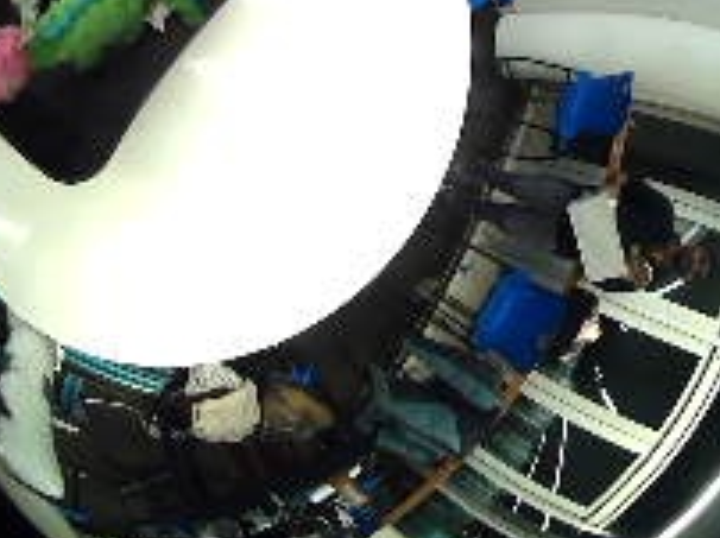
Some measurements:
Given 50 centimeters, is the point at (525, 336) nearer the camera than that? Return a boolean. false
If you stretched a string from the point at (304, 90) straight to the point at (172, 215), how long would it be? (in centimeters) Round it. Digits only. 26
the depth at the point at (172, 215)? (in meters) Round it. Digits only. 0.32
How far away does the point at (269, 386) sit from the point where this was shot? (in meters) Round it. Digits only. 1.32
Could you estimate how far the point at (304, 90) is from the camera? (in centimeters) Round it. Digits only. 33
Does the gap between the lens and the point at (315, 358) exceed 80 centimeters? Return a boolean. true
